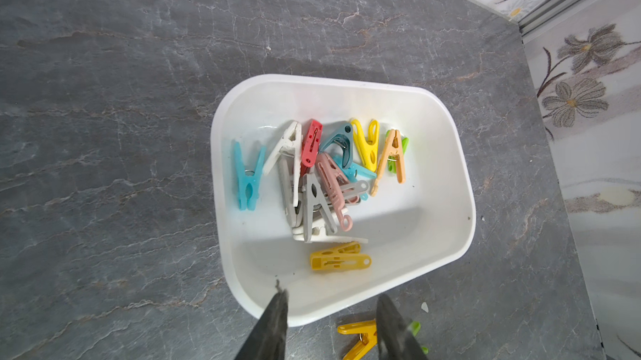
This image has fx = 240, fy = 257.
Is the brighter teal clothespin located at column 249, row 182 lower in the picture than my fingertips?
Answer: No.
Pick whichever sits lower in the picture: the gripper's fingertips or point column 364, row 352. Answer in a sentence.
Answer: In the picture, point column 364, row 352 appears lower than the gripper's fingertips.
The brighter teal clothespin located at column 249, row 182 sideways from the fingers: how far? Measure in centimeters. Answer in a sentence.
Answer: To line the gripper up with the brighter teal clothespin located at column 249, row 182, it needs to move 6.8 cm left.
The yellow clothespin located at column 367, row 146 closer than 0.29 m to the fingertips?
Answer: yes
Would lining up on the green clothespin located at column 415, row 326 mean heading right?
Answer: yes
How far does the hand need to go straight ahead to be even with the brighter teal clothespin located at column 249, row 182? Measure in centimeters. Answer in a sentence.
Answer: The brighter teal clothespin located at column 249, row 182 lies ahead of the gripper tips, along the gripper axis, by 11.3 cm.
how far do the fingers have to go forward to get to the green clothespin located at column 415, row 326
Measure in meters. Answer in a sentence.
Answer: Projected onto the approach axis, the distance from the fingertips to the green clothespin located at column 415, row 326 comes to 0.097 m.
